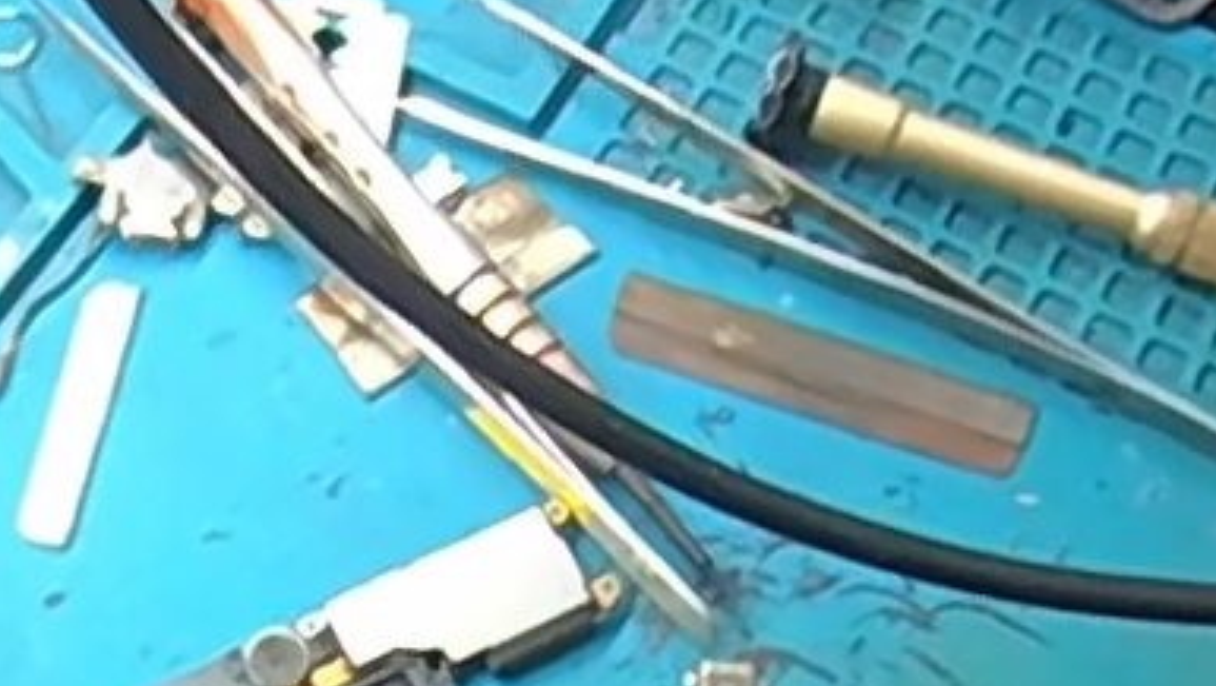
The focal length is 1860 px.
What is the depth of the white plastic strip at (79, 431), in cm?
24.3
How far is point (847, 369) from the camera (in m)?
0.249
